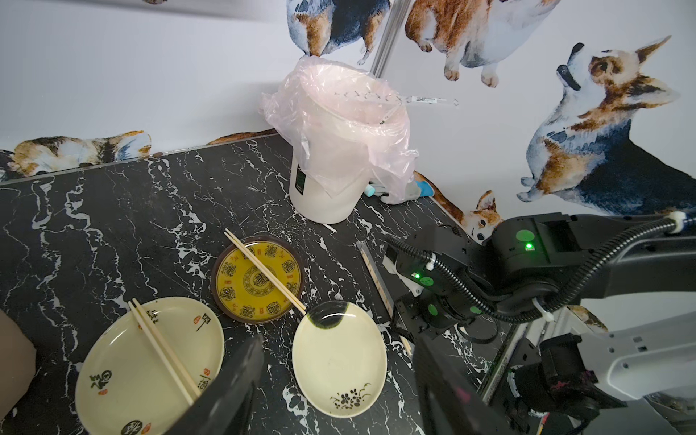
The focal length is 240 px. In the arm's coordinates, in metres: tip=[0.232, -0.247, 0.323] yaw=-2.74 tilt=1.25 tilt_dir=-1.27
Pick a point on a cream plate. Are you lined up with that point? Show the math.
Cream plate: at (134, 370)
Spot straight below the gripper: (268, 426)
Error right in the picture ~ -0.170 m
Error up in the picture ~ 0.046 m
Picture right, in the arm's axes = (cos(yaw), sin(yaw)) = (cos(-2.74), sin(-2.74)) = (-0.920, -0.391)
Picture up, in the arm's axes = (-sin(yaw), cos(yaw)) = (0.391, -0.920)
Move = error right * picture right + error up * picture up = -0.170 * (-0.920, -0.391) + 0.046 * (0.391, -0.920) = (0.174, 0.024) m
New position = tip + move = (0.232, -0.247) + (0.174, 0.024) = (0.406, -0.223) m
Distance to move = sqrt(0.174**2 + 0.024**2) = 0.176 m
Lined up (within 0.02 m)? 0.176 >= 0.02, so no
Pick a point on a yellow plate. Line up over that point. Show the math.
Yellow plate: at (247, 287)
Spot straight below the gripper: (268, 426)
Error right in the picture ~ -0.068 m
Error up in the picture ~ 0.163 m
Picture right, in the arm's axes = (cos(yaw), sin(yaw)) = (cos(-2.74), sin(-2.74)) = (-0.920, -0.391)
Picture up, in the arm's axes = (-sin(yaw), cos(yaw)) = (0.391, -0.920)
Move = error right * picture right + error up * picture up = -0.068 * (-0.920, -0.391) + 0.163 * (0.391, -0.920) = (0.126, -0.123) m
New position = tip + move = (0.232, -0.247) + (0.126, -0.123) = (0.358, -0.370) m
Distance to move = sqrt(0.126**2 + (-0.123)**2) = 0.176 m
Lined up before moving (within 0.02 m)? 0.176 >= 0.02, so no
